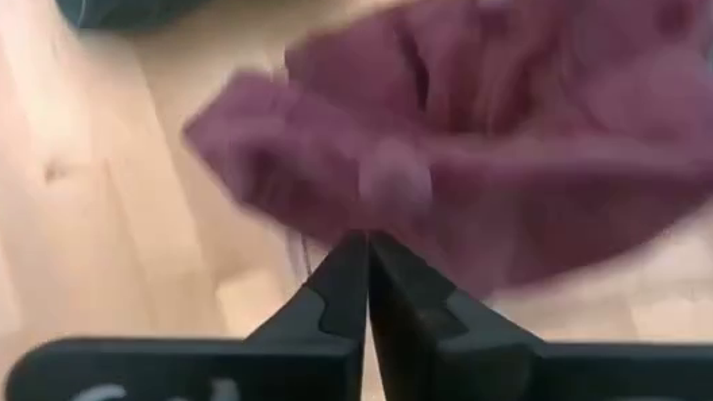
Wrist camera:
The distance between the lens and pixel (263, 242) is 32.1 centimetres.
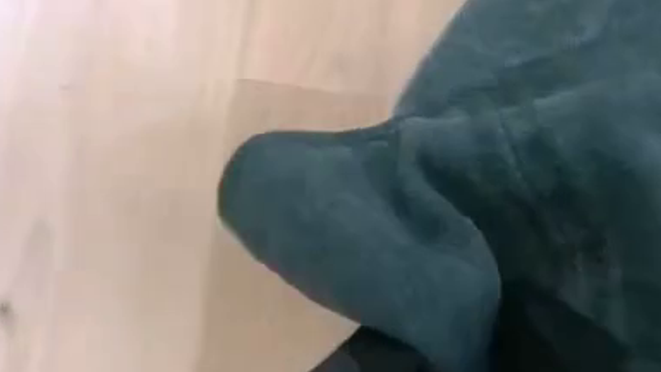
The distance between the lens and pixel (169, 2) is 18.9 centimetres.
